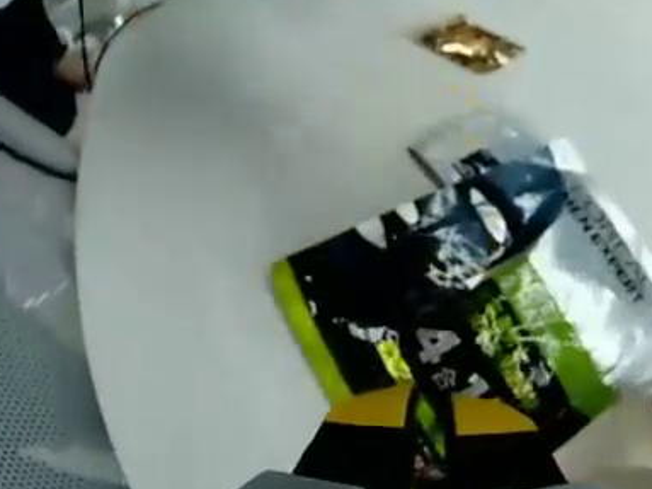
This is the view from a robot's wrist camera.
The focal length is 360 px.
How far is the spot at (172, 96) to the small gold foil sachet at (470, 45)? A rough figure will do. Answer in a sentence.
In the real scene, the spot at (172, 96) and the small gold foil sachet at (470, 45) are separated by 210 mm, point to point.
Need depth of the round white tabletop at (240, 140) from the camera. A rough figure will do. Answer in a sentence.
The camera sees the round white tabletop at (240, 140) at a depth of 188 mm.
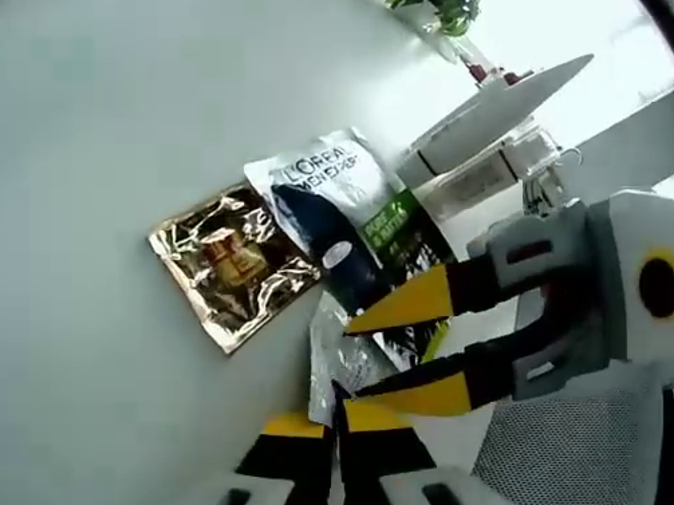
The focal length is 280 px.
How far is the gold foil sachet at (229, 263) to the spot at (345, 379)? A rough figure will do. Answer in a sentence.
In the real scene, the gold foil sachet at (229, 263) and the spot at (345, 379) are separated by 77 mm, point to point.
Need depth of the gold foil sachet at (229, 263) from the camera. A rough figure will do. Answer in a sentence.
The camera sees the gold foil sachet at (229, 263) at a depth of 118 mm.
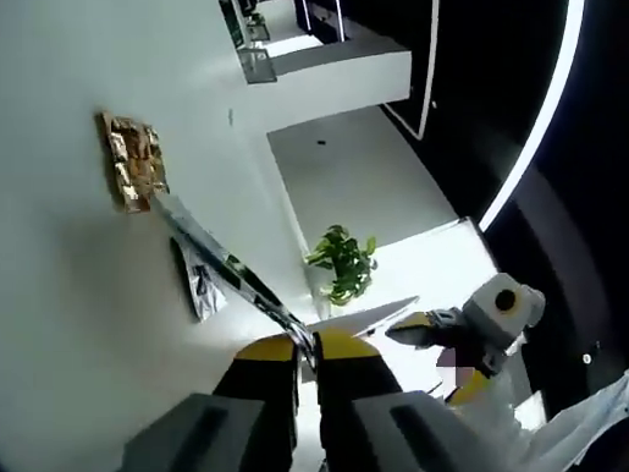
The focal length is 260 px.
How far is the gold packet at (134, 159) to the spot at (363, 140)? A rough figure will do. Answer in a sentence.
In the real scene, the gold packet at (134, 159) and the spot at (363, 140) are separated by 3767 mm, point to point.
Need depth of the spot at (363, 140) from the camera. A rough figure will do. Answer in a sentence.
The camera sees the spot at (363, 140) at a depth of 3542 mm.
